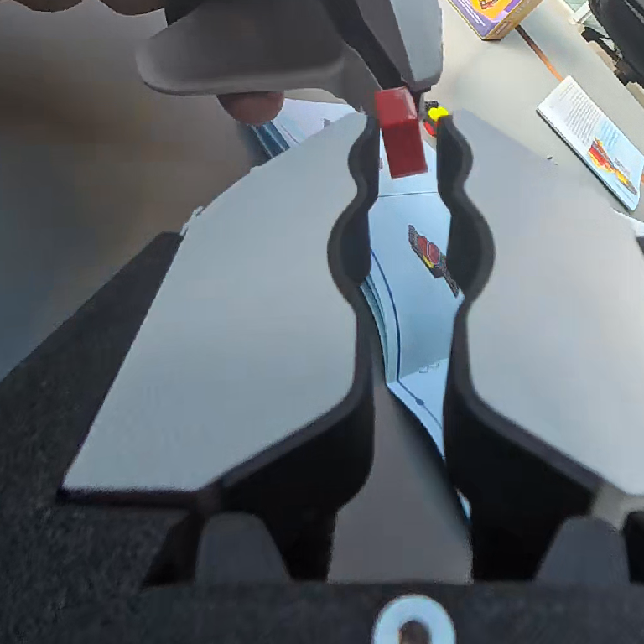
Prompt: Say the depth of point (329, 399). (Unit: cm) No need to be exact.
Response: 8 cm

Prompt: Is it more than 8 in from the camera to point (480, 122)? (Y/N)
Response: N

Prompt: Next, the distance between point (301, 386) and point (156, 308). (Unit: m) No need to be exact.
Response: 0.02 m

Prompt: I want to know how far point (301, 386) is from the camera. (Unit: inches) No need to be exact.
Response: 3 in

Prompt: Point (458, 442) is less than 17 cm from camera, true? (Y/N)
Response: Y

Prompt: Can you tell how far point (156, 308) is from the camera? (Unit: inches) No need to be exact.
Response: 3 in

